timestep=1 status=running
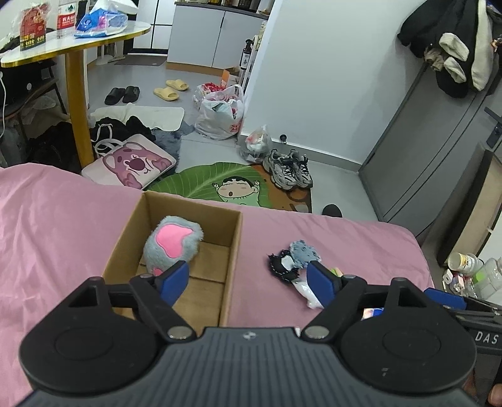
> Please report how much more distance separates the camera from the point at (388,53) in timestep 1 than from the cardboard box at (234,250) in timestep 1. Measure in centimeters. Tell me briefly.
The gap is 61.0 centimeters.
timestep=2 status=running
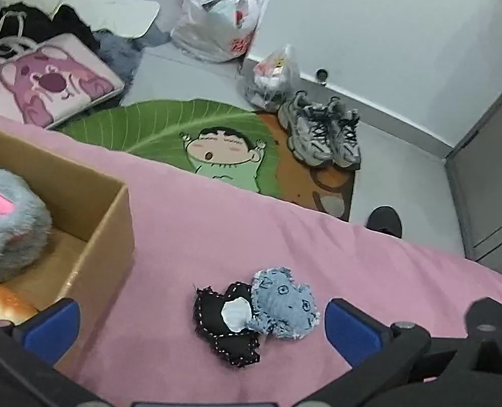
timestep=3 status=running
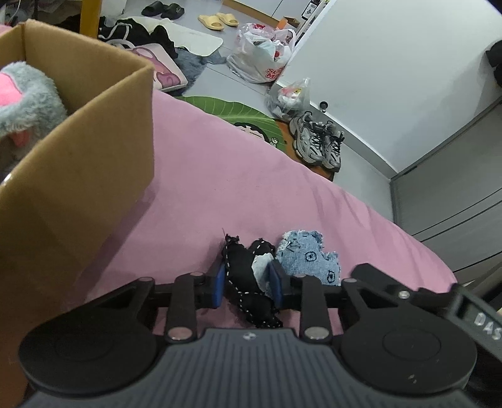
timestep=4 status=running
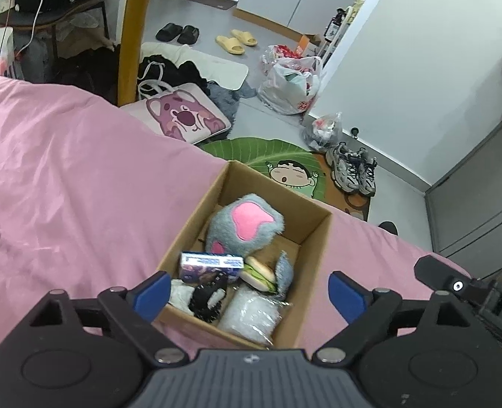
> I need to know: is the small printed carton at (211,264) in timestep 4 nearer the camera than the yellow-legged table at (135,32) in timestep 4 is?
yes
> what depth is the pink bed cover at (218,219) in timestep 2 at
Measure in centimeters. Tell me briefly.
That's 34.3 centimeters.
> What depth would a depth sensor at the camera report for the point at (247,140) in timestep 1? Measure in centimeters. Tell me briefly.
Maybe 129.2 centimeters.
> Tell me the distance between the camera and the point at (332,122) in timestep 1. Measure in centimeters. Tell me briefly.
Looks like 130.7 centimeters.
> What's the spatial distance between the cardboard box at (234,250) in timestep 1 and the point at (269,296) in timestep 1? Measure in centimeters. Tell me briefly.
They're about 12.8 centimeters apart.
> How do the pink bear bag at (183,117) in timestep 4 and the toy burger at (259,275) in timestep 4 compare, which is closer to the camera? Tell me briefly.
Going with the toy burger.
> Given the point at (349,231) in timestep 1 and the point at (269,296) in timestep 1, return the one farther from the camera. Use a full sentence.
The point at (349,231) in timestep 1 is the more distant one.
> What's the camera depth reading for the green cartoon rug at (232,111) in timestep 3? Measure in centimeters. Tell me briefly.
Depth: 90.4 centimeters.
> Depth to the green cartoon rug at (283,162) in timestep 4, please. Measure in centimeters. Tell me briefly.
The depth is 118.9 centimeters.
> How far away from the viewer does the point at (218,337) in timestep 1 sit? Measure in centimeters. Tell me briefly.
The point at (218,337) in timestep 1 sits about 5.8 centimeters away.
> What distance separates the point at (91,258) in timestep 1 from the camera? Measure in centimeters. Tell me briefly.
The point at (91,258) in timestep 1 sits about 31.8 centimeters away.
